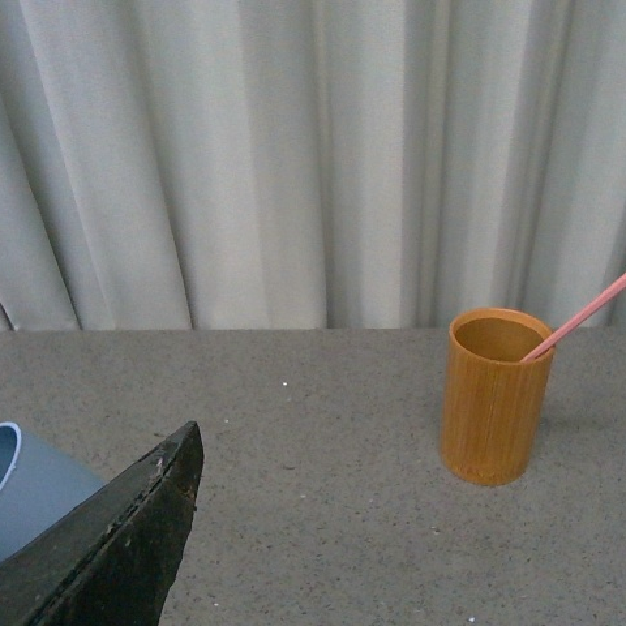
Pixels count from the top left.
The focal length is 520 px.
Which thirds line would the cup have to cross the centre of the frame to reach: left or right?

left

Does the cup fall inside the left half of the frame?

no

